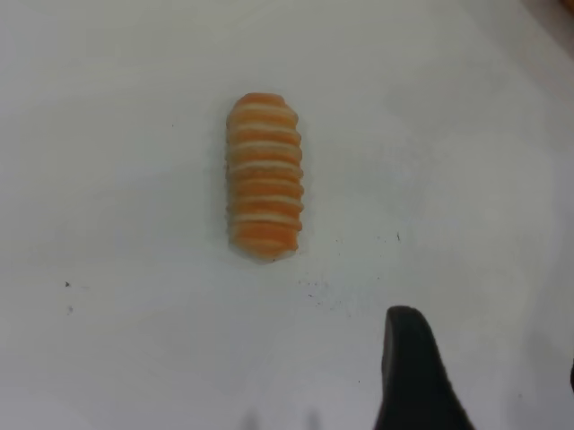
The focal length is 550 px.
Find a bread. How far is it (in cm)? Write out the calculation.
Location: (264, 139)
Opposite edges: (265, 93), (265, 258)
Size in the image = 258 - 93 = 165 px
Real size ≈ 13.5 cm
Distance = focal length * real size / size in the image = 550 * 13.5 / 165 = 45.0 cm
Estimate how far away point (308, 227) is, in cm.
45.2
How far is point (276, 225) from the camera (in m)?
0.403
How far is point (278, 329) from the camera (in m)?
0.417
